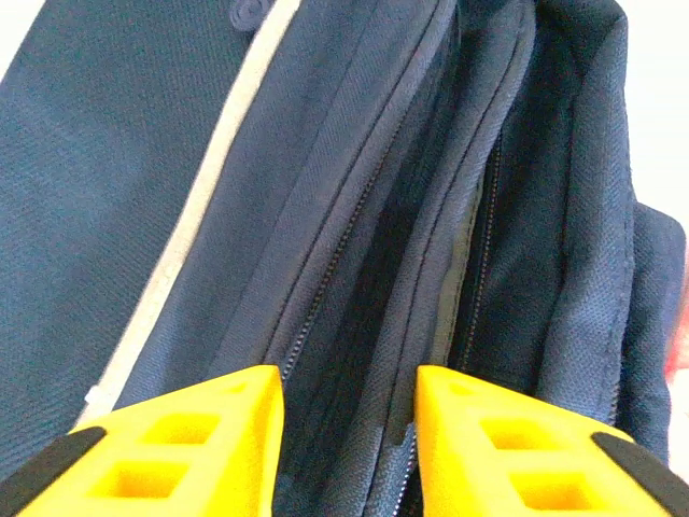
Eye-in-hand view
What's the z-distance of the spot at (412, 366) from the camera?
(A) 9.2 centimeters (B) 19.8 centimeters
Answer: (A)
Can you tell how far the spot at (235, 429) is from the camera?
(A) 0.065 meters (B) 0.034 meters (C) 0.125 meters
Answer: (A)
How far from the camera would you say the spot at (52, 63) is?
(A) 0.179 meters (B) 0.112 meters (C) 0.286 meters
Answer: (A)
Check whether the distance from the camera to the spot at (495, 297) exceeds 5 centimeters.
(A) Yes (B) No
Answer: (A)
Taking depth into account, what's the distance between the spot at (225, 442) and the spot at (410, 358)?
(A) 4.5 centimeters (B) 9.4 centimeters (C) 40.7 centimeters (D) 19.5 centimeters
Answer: (A)
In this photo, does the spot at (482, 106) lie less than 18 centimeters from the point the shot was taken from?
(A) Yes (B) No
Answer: (A)
